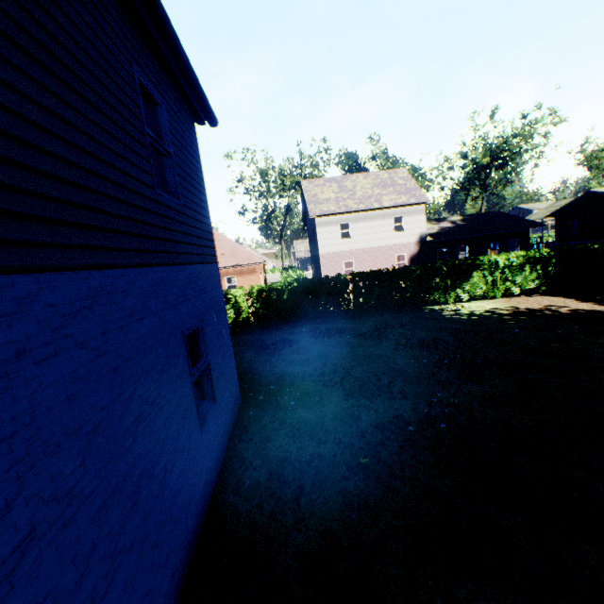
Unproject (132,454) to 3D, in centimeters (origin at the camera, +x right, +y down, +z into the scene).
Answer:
(-152, 137, 271)

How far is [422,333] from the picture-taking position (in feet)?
37.4

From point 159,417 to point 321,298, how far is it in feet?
42.0

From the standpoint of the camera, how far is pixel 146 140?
3.94 metres

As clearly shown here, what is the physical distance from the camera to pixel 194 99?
6055 millimetres

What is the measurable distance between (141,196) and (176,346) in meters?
1.90

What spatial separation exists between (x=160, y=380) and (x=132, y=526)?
1.35 meters

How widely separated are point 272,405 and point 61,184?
611 cm

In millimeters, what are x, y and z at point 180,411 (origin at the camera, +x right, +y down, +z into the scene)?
(-1560, 1402, 3885)

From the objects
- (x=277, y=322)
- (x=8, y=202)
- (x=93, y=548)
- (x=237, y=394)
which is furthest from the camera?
(x=277, y=322)

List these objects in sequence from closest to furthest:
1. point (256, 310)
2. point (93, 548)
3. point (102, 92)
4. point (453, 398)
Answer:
1. point (93, 548)
2. point (102, 92)
3. point (453, 398)
4. point (256, 310)

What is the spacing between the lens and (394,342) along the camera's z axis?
10.8 meters

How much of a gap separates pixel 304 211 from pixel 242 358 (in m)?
27.4

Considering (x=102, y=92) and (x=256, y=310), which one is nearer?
(x=102, y=92)

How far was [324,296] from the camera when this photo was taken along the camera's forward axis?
1580 centimetres

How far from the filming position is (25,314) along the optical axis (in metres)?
1.82

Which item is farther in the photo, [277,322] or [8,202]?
[277,322]

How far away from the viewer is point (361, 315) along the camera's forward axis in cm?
1587

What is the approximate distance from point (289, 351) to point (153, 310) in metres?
8.10

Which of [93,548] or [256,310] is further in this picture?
[256,310]

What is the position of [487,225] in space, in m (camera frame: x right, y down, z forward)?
(17.94, -7.44, 29.22)

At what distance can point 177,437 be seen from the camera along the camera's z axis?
12.1ft

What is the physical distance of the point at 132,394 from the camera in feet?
9.31
